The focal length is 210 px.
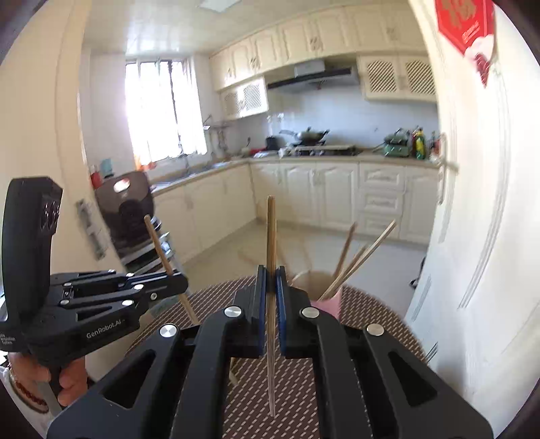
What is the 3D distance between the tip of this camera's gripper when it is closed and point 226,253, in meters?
1.89

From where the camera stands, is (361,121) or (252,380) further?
(361,121)

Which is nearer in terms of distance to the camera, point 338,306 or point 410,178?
point 338,306

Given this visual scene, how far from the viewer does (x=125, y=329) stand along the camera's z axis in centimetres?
8.1

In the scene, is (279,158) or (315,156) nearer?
(315,156)

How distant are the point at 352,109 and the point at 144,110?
2217mm

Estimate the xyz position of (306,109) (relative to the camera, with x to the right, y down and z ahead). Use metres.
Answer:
(0.427, -1.248, 2.104)

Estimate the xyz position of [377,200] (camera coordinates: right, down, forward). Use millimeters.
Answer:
(930, -170, 1618)

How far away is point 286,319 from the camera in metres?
0.08

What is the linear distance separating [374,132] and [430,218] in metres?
1.02

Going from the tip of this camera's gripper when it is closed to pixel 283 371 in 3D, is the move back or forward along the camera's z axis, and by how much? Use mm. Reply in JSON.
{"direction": "forward", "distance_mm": 142}

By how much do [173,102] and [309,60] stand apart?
158.9 cm

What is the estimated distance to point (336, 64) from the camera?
157.3 cm

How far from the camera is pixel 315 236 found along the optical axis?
1999 mm

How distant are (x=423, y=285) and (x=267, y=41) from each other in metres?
2.48

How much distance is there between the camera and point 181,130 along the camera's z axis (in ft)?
7.09

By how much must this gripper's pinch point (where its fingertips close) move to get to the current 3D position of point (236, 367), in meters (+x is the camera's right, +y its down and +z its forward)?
(-0.055, 0.214, 0.156)

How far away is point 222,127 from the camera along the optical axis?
8.322ft

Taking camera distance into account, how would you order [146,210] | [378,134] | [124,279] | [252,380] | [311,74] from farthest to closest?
1. [378,134]
2. [311,74]
3. [146,210]
4. [252,380]
5. [124,279]

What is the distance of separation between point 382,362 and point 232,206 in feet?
7.09

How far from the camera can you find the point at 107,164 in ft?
4.70

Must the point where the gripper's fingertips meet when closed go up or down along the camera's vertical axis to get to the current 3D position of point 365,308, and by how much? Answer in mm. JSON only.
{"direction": "down", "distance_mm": 141}

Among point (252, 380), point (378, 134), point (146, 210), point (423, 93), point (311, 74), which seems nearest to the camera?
point (252, 380)

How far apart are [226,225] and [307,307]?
2093mm

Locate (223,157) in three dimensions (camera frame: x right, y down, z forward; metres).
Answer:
(-0.598, -0.819, 2.632)

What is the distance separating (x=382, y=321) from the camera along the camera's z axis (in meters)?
0.32

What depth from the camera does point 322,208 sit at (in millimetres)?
1984
